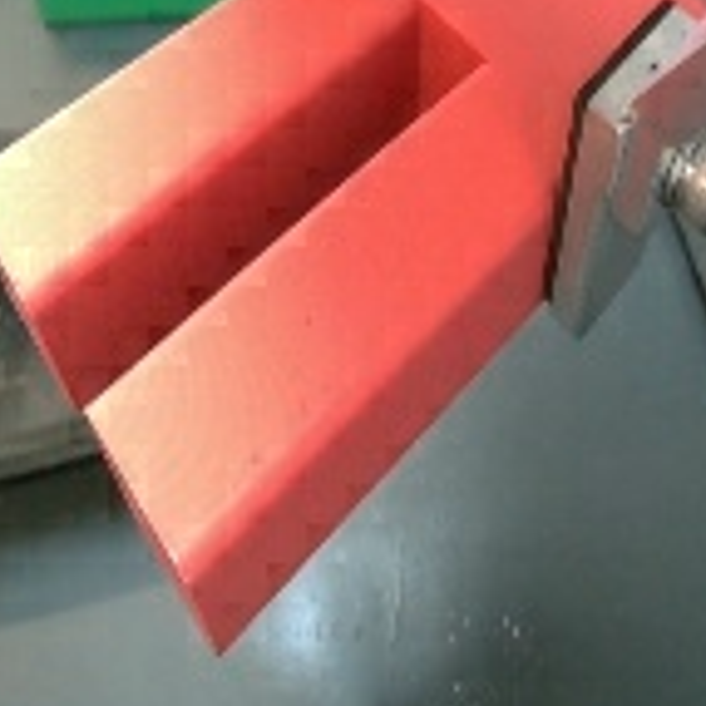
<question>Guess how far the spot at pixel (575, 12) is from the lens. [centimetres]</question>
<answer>14.2 cm</answer>
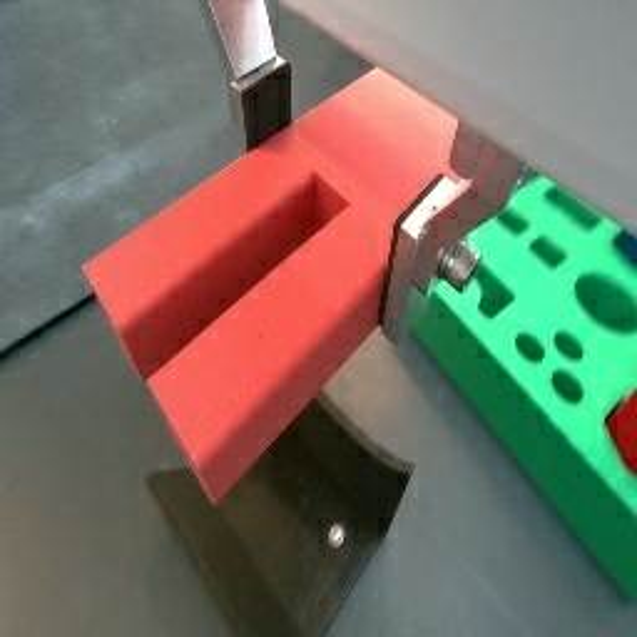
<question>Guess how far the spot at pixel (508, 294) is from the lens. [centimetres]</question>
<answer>32.6 cm</answer>
